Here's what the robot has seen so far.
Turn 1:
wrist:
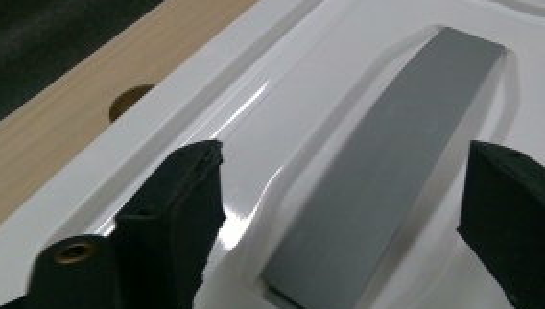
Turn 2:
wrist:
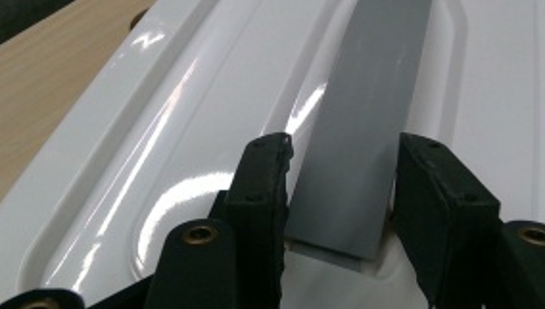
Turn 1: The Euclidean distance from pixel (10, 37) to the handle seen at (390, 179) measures 168.1 cm.
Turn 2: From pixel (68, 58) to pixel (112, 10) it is 6.3 cm.
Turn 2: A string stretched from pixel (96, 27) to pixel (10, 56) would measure 6.9 cm.
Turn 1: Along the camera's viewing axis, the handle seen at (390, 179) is 15.4 cm out.
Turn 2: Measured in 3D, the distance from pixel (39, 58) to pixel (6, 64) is 2.4 cm.
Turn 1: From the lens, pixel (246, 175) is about 19.7 cm away.
